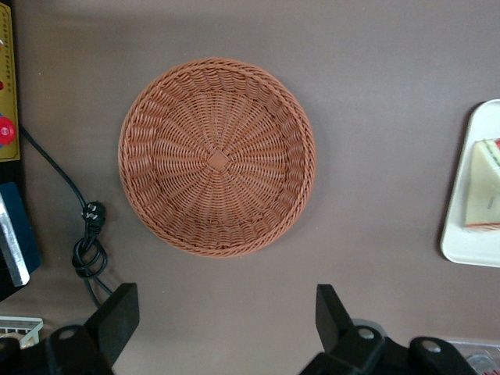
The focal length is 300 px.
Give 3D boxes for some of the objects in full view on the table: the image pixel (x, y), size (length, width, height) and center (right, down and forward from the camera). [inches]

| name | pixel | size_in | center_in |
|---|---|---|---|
| round wicker basket | [217, 157] | [11.1, 11.1, 2.3] | [-2.0, -1.6, 18.6] |

